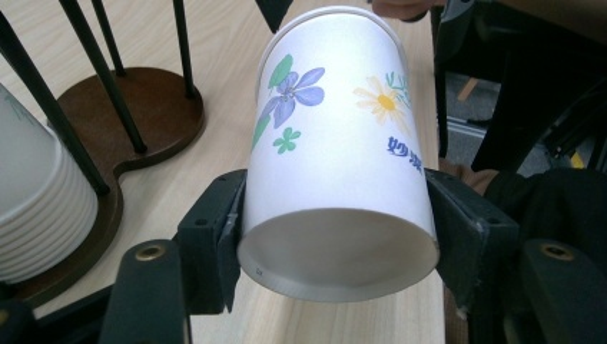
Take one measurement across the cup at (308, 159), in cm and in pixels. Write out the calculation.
Physical size ≈ 4.4 cm
Opposite edges: (248, 169), (417, 141)
Size in pixels = √((417 - 248)² + (169 - 141)²) = 171 px
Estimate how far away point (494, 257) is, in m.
0.065
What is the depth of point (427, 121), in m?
0.289
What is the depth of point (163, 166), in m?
0.218
